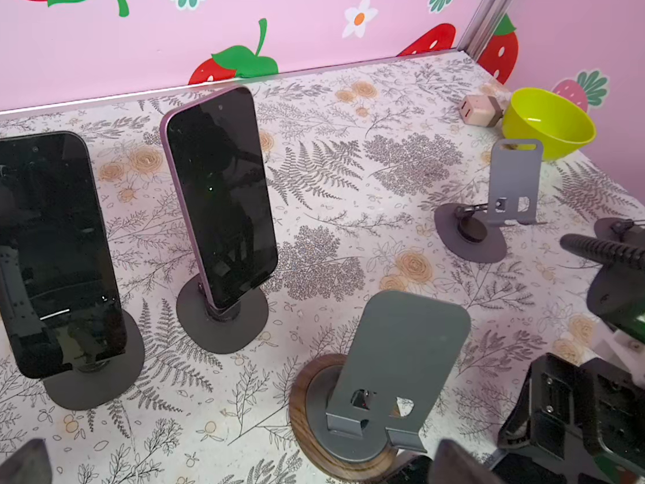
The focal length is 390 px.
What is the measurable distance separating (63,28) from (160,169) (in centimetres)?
20.1

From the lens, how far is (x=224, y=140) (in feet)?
0.82

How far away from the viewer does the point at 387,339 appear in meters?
0.26

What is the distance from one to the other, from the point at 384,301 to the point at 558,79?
2.173 feet

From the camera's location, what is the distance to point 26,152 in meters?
0.19

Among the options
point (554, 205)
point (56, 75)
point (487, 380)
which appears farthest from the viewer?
point (554, 205)

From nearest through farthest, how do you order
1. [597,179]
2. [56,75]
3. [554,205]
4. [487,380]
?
[487,380], [56,75], [554,205], [597,179]

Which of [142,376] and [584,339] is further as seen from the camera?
[584,339]

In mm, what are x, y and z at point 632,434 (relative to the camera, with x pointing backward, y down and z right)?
(-288, 111, 187)

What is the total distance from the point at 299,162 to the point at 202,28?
0.23m

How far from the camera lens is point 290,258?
1.356ft

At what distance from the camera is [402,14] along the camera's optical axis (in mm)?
689

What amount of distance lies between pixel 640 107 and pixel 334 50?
0.44 meters

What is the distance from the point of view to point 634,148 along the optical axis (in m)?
0.68

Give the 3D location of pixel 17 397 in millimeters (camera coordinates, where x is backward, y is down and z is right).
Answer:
(-265, 115, -240)

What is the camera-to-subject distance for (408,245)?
1.539ft

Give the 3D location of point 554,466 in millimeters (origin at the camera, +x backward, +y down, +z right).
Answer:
(-304, 142, 153)

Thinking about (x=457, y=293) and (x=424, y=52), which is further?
(x=424, y=52)

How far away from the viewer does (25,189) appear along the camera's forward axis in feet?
0.65

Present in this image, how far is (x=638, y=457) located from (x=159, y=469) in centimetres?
31.0

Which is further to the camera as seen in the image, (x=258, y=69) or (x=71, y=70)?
(x=258, y=69)

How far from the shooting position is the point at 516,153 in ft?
1.45

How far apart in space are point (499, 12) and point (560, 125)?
10.28 inches
